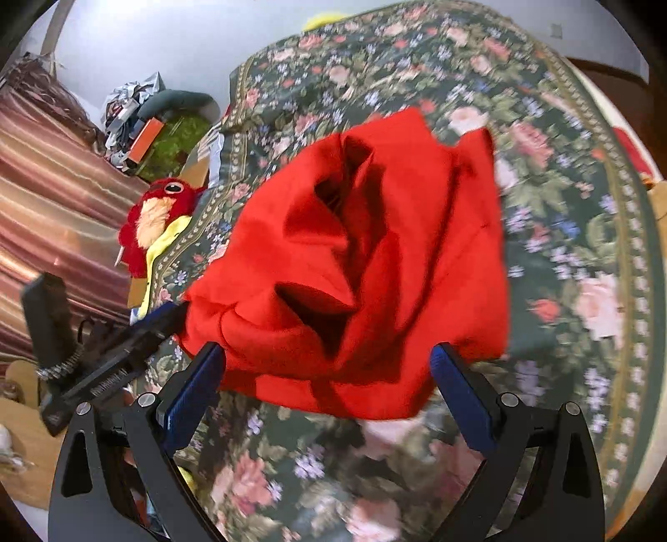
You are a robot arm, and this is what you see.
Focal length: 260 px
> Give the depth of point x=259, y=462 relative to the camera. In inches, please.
The camera is 5.8 inches from point x=259, y=462.
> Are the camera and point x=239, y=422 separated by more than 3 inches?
yes
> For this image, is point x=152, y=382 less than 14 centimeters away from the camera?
no
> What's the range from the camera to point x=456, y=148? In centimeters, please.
It's 16.8 centimeters away.
